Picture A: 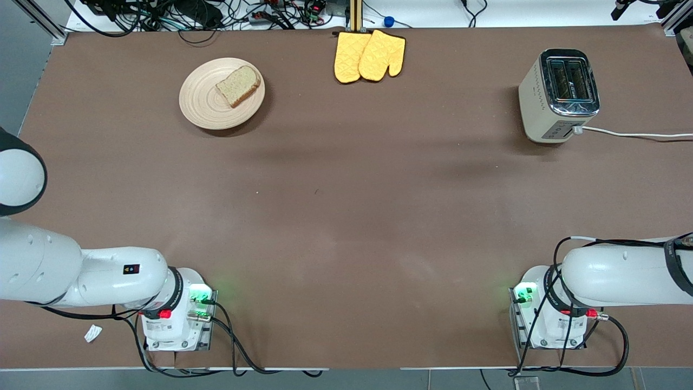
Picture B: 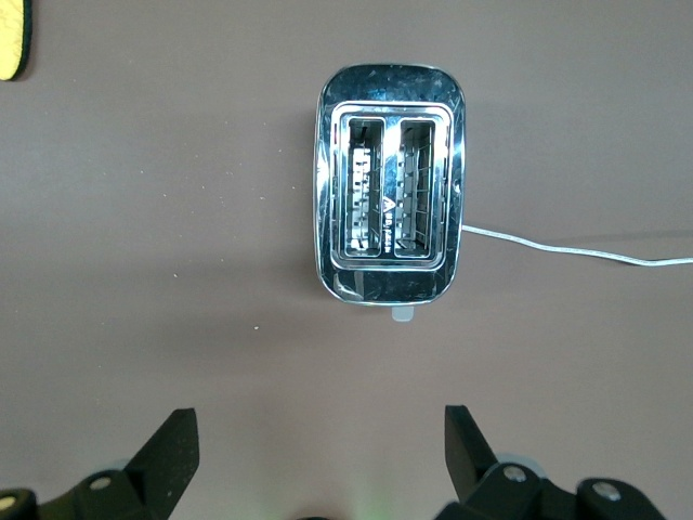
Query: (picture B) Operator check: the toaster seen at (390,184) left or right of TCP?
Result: right
